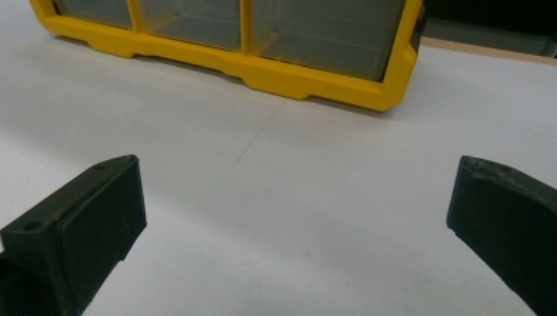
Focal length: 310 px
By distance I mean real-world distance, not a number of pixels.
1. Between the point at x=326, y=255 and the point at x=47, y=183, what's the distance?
The point at x=47, y=183 lies at a distance from the point at x=326, y=255 of about 0.171 m.
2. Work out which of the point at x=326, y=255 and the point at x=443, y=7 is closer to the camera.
Checking the point at x=326, y=255 against the point at x=443, y=7, the one with less depth is the point at x=326, y=255.
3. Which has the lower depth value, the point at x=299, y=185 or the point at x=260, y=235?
The nearer to the camera, of the point at x=299, y=185 and the point at x=260, y=235, is the point at x=260, y=235.
